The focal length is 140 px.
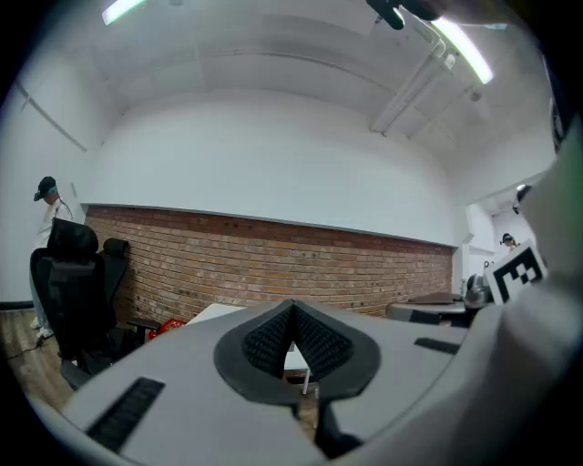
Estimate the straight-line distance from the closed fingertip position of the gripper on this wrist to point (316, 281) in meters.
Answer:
1.051

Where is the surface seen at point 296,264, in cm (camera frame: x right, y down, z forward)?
(3.6, 25.4, 108.2)

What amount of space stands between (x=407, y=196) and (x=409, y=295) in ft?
3.797

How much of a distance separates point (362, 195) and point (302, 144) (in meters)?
0.716

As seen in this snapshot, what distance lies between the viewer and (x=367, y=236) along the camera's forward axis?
4.091 ft

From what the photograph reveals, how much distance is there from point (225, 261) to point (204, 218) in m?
0.404

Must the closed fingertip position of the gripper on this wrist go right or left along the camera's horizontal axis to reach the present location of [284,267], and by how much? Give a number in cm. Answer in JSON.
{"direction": "left", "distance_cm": 6.6}

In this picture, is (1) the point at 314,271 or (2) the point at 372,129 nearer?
(1) the point at 314,271

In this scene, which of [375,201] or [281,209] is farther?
[375,201]

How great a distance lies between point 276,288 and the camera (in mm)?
1022

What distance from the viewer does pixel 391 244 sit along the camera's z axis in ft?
4.225

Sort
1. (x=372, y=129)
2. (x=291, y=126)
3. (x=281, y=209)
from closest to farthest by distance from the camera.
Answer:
1. (x=281, y=209)
2. (x=291, y=126)
3. (x=372, y=129)

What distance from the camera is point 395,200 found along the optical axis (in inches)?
48.08

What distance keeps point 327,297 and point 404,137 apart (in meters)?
2.611

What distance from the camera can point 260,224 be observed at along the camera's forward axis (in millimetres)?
1099

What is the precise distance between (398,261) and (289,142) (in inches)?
65.13

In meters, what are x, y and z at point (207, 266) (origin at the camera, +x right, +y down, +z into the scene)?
(-0.668, 0.265, 0.969)

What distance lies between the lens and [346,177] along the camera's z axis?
1.149 metres

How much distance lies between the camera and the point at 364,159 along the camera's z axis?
124.6cm

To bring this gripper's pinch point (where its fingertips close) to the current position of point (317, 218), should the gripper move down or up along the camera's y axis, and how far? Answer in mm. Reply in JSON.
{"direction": "up", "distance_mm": 159}

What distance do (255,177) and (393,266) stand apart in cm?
160.0

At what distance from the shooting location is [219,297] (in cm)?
94.0

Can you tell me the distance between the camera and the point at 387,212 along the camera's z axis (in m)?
1.168

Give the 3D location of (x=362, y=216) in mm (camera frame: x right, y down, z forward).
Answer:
(604, -144, 1104)

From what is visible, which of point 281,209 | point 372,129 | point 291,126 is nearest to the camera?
point 281,209

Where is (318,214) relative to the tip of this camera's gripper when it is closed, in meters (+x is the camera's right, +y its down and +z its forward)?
(0.195, -0.195, 0.926)
